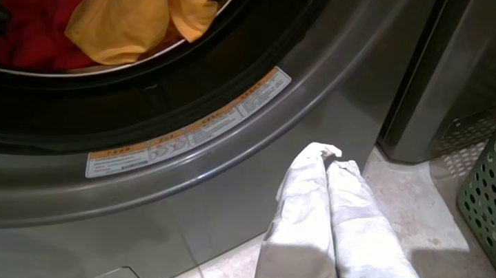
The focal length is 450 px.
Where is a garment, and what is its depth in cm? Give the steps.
Location: (150, 1)
Edge pixels: (81, 2), (216, 2)
Span in the image = 216 - 81 = 135 px
Physical span ~ 12.7 cm
Distance = focal length * physical span / span in the image = 450 * 12.7 / 135 = 42.3 cm
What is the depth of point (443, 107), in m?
0.66
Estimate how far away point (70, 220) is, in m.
0.42
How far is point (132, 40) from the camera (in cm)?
43.7
